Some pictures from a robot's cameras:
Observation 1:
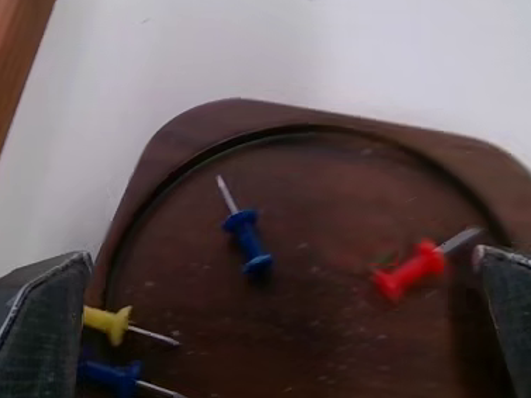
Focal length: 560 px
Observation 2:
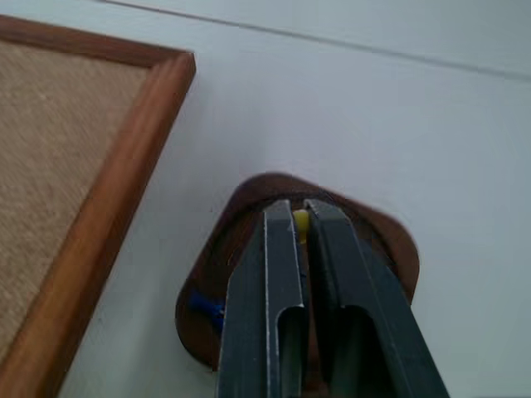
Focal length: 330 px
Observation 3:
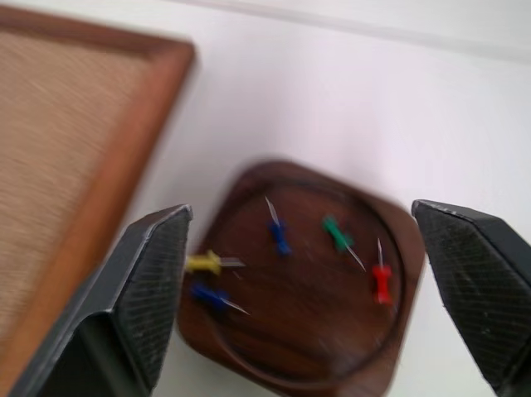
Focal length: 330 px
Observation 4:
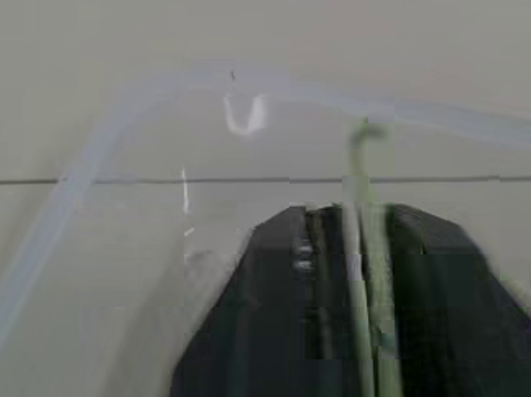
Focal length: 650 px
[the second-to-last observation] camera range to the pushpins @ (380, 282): 5.6 inches.
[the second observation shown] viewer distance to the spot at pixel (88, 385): 5.0 inches.
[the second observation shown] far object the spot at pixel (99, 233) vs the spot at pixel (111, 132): The spot at pixel (111, 132).
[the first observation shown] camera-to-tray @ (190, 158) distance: 5.6 inches.
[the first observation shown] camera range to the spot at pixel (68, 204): 5.7 inches.
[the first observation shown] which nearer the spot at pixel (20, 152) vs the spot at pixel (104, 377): The spot at pixel (104, 377).
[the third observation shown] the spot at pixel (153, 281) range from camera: 2.8 inches.
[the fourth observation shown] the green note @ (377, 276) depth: 3.1 inches.
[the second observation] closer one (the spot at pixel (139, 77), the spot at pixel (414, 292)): The spot at pixel (414, 292).
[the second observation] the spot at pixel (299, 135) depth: 7.6 inches.
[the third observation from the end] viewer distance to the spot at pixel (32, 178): 6.4 inches.
